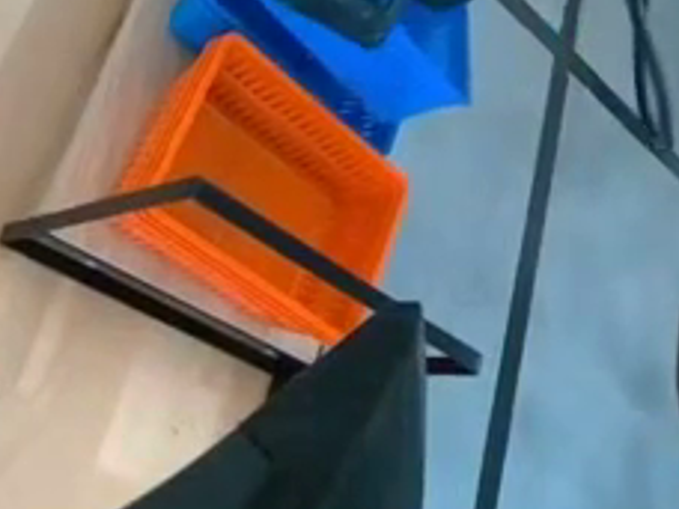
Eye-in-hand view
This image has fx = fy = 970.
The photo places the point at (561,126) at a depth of 2.4 meters.
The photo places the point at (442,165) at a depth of 2.1 meters.
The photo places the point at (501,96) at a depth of 2.3 meters.
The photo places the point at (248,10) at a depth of 0.6 meters.
